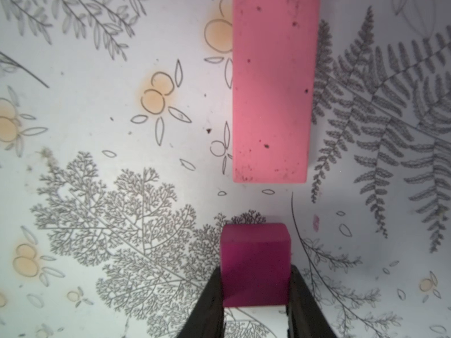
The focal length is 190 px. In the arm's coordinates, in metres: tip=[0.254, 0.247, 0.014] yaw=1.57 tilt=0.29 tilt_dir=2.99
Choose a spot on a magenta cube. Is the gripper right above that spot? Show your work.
Magenta cube: pixel (255, 256)
Where the gripper would land: (254, 277)
Offset right in the picture: about 0.000 m
Offset up in the picture: about 0.020 m
Picture right, in the arm's axes = (cos(yaw), sin(yaw)) = (cos(1.57), sin(1.57)) = (0.001, 1.000)
Picture up, in the arm's axes = (-sin(yaw), cos(yaw)) = (-1.000, 0.001)
Move = offset right * picture right + offset up * picture up = 0.000 * (0.001, 1.000) + 0.020 * (-1.000, 0.001) = (-0.020, 0.000) m
Goal = tip + move = (0.254, 0.247) + (-0.020, 0.000) = (0.234, 0.247) m
Length of the move = sqrt((-0.020)^2 + 0.000^2) = 0.02000 m
Lined up (within 0.02 m)? 0.02000 >= 0.02, so no
